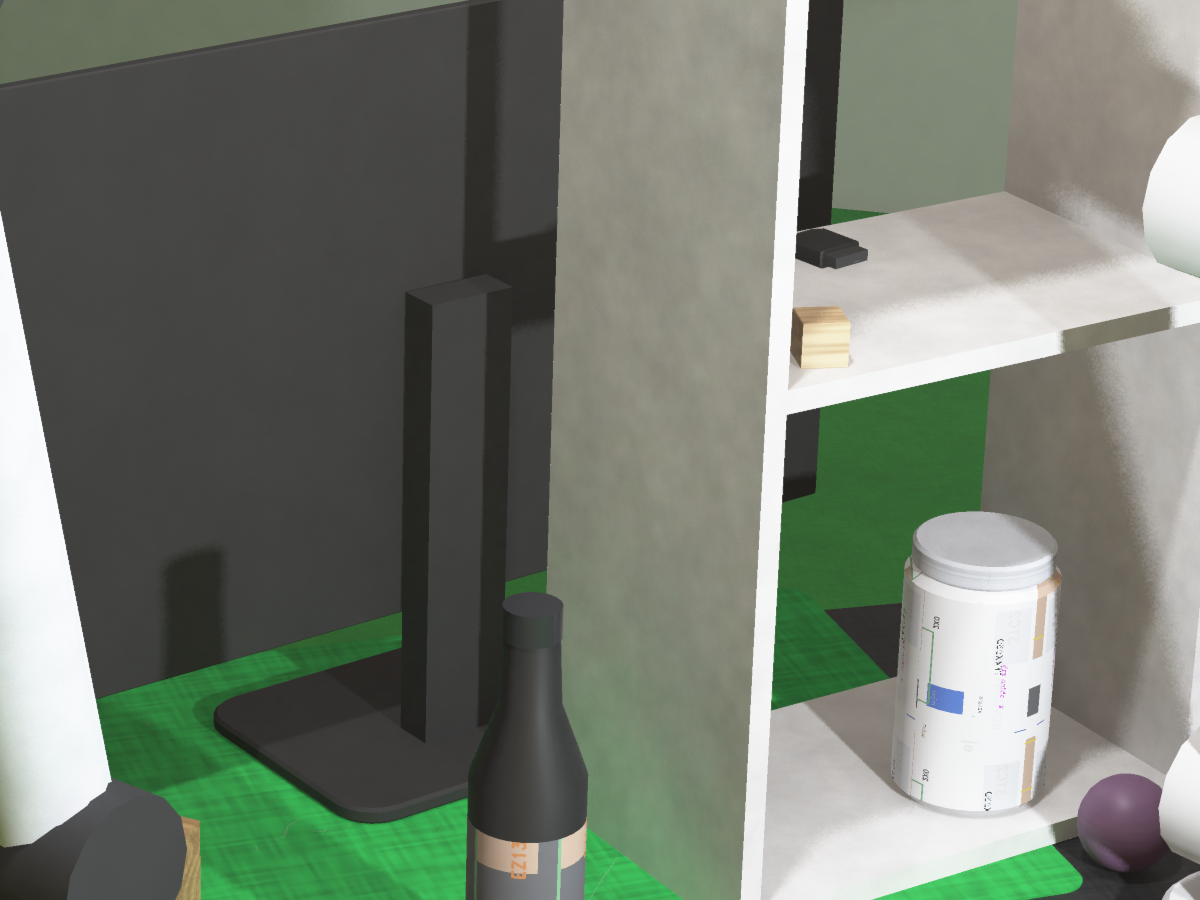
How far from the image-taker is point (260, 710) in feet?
7.561

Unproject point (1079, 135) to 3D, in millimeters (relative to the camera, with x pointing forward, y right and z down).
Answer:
(2215, 270, -177)

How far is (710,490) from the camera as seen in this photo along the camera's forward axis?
2032 mm

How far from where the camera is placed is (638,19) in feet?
6.582

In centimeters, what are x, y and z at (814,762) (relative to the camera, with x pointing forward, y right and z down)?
(225.8, 12.3, 18.0)

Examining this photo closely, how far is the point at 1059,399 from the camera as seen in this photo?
7.464 ft

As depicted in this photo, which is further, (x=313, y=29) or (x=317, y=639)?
(x=317, y=639)

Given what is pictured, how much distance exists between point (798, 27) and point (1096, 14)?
0.335m

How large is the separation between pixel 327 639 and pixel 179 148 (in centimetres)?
213.7

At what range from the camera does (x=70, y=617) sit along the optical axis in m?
1.767

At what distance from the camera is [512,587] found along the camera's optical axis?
4304 millimetres

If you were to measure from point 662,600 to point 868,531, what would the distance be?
94.54 inches

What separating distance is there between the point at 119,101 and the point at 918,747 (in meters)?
0.574

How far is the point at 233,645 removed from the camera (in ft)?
7.197

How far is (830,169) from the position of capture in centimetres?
236.1

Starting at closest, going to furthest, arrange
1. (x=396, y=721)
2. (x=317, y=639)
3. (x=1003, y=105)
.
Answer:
(x=396, y=721)
(x=317, y=639)
(x=1003, y=105)

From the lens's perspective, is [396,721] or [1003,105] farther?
[1003,105]
